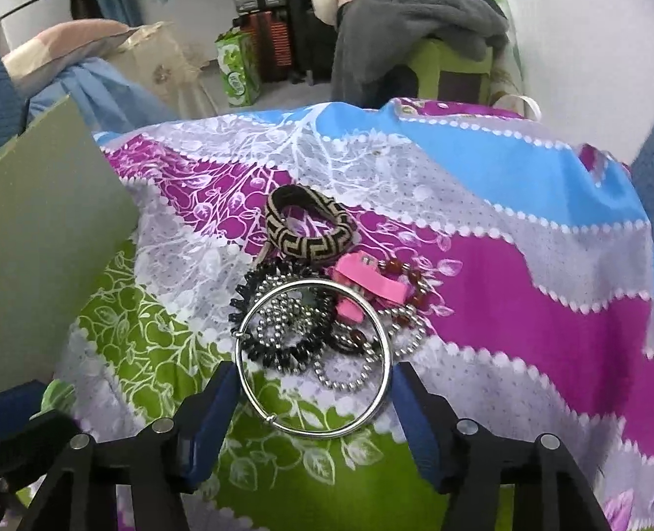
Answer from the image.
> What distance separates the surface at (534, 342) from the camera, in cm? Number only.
11.3
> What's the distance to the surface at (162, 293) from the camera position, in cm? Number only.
14.0
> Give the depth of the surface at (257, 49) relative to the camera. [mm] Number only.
1169
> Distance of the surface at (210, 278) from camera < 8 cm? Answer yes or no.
no
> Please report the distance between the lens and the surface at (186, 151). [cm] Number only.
22.7
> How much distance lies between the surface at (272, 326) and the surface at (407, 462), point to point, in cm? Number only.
8.4
